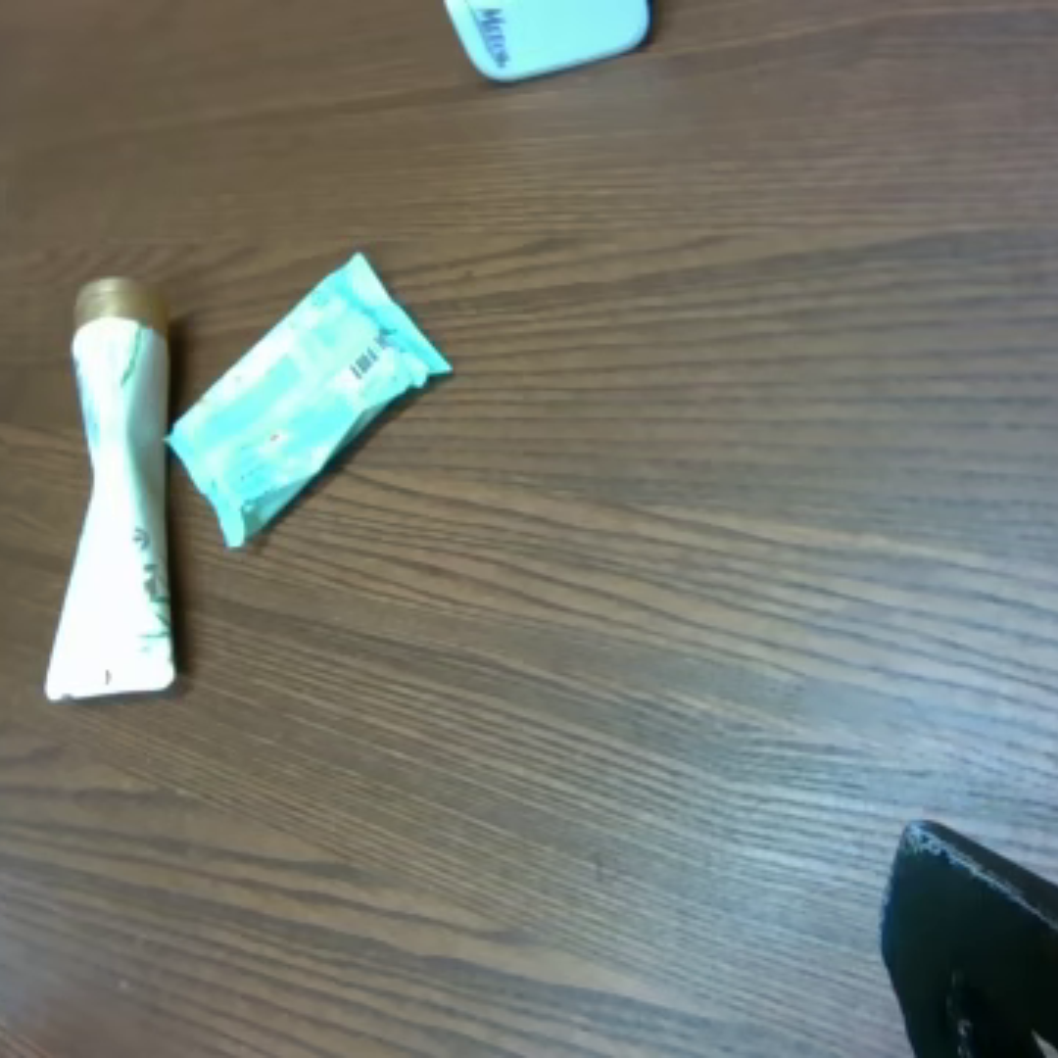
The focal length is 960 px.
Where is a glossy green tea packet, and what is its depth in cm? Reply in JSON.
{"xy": [348, 354], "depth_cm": 43.8}
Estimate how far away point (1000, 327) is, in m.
0.326
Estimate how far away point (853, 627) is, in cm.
31.7
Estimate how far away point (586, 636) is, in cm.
36.1
